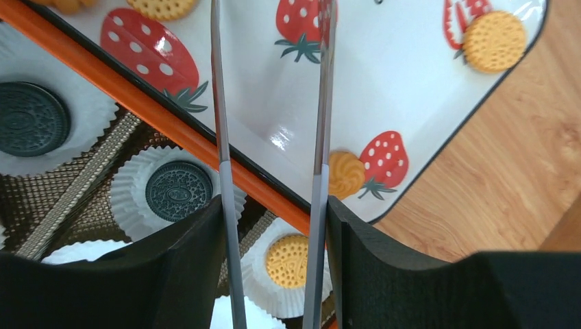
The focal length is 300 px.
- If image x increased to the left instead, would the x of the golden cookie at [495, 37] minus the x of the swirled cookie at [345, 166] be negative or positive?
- Negative.
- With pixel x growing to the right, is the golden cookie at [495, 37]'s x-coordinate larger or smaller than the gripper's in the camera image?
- Larger.
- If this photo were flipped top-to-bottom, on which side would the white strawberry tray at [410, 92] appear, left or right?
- Right.
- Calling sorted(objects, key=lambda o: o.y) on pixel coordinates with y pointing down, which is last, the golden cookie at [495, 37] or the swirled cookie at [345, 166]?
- The swirled cookie.
